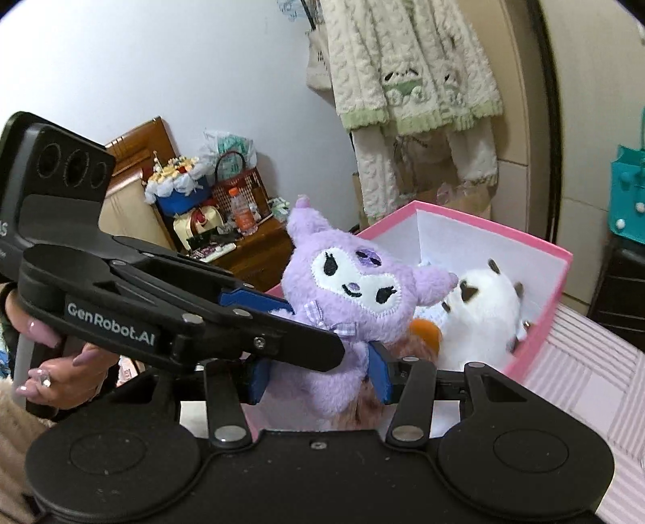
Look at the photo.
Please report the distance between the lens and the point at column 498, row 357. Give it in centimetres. The point at column 498, row 357 lies at roughly 19.6 centimetres from the camera.
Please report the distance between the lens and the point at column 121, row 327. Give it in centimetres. The point at column 121, row 327 lies at roughly 7.9 centimetres from the camera.
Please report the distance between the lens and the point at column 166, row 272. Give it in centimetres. The point at column 166, row 272 lies at roughly 15.5 centimetres from the camera.
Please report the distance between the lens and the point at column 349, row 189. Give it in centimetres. The point at column 349, row 189 lies at roughly 143.9 centimetres from the camera.
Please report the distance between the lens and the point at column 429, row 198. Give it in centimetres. The point at column 429, row 198 lies at roughly 103.5 centimetres from the camera.
